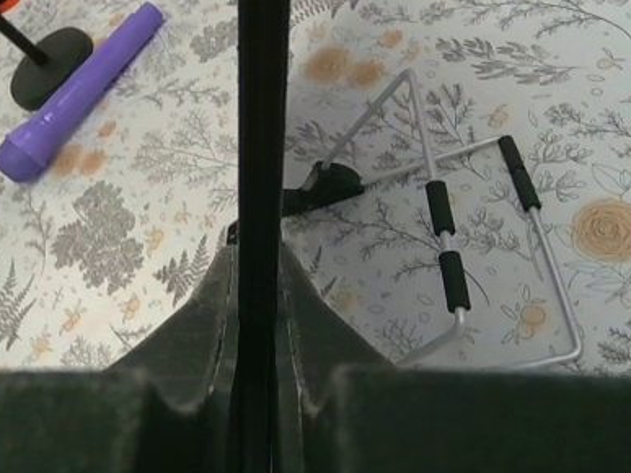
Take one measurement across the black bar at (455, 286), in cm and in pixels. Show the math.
True size ~ 2.6 cm
Edge pixels: (449, 251), (459, 307)
Size in the image = sqrt((459 - 449)**2 + (307 - 251)**2) = 57 px
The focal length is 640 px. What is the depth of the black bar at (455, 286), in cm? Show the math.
Distance = focal length * true size / size in the image = 640 * 2.6 / 57 = 29.2 cm
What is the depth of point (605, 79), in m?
0.408
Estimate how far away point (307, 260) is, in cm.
44.7
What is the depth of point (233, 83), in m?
0.585
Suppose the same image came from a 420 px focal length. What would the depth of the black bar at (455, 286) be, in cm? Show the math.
Distance = focal length * true size / size in the image = 420 * 2.6 / 57 = 19.2 cm
